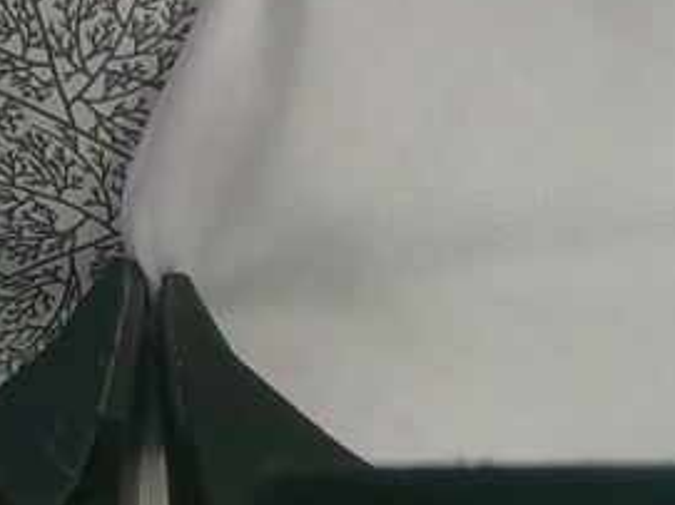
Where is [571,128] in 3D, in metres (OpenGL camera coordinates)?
(0.034, 0.018, -0.150)

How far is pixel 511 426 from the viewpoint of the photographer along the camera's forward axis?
0.566 feet

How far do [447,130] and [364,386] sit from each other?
45 millimetres

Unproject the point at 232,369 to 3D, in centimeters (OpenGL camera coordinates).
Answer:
(-1.1, -1.2, -10.3)

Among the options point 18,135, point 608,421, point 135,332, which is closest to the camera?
point 135,332

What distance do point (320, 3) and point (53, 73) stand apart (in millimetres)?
39

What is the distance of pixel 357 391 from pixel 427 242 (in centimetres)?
2.9

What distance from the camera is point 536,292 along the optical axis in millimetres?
161

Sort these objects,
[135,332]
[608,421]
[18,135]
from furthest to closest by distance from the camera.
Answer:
[608,421], [18,135], [135,332]

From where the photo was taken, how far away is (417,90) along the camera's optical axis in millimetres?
143

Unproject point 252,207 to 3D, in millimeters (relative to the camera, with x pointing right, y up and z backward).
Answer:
(-13, 7, -145)

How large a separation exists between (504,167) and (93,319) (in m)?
0.066

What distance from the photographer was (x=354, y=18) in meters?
0.137

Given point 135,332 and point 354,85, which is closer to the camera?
point 135,332

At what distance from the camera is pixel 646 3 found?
146 mm

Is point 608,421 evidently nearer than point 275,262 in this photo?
No

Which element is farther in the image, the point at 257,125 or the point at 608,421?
the point at 608,421

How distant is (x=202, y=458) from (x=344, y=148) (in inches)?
2.87

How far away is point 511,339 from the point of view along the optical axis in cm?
16.5

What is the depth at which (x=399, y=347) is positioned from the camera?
16.2 cm

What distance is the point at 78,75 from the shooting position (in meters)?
0.135

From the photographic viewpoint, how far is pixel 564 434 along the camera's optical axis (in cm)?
17.5
